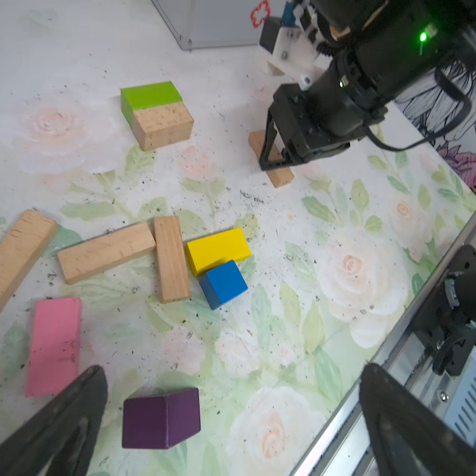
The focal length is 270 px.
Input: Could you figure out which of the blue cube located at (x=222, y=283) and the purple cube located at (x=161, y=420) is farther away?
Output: the blue cube
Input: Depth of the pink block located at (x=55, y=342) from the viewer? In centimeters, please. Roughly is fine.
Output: ~19 centimeters
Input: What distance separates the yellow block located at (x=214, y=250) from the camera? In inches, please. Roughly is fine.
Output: ~10 inches
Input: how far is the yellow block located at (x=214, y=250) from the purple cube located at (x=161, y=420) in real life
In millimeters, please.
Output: ~134 millimeters
